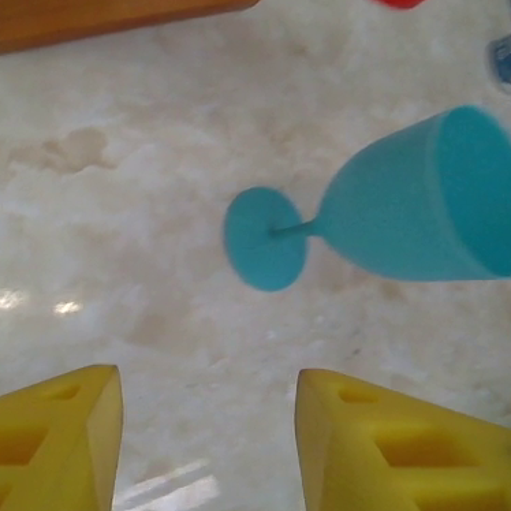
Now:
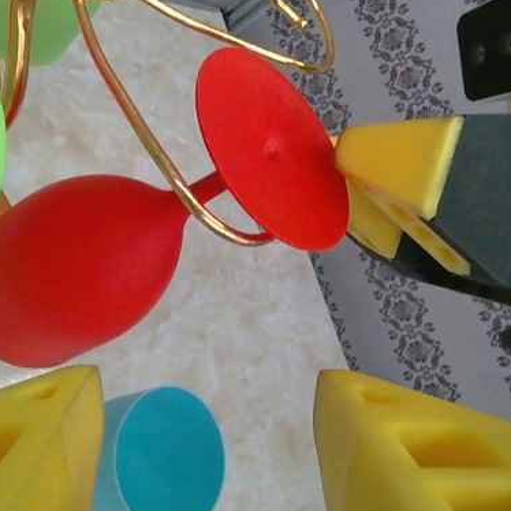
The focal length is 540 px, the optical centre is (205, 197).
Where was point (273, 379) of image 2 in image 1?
hidden
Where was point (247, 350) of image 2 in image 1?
hidden
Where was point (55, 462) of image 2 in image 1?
on the gripper
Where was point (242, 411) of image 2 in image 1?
hidden
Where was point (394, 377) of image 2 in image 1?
out of view
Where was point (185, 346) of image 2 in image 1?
hidden
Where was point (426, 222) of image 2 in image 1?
out of view
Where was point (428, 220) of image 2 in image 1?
out of view
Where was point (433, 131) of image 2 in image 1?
out of view
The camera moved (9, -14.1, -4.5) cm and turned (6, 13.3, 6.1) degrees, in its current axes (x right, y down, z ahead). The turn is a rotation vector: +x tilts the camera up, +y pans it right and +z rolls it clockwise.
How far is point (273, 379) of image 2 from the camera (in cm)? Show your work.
Same point in image 1: hidden, so can't triangulate
Depth by eye ≈ 63.7 cm
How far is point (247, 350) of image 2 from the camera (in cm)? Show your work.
Same point in image 1: hidden, so can't triangulate
Depth by eye ≈ 62.5 cm
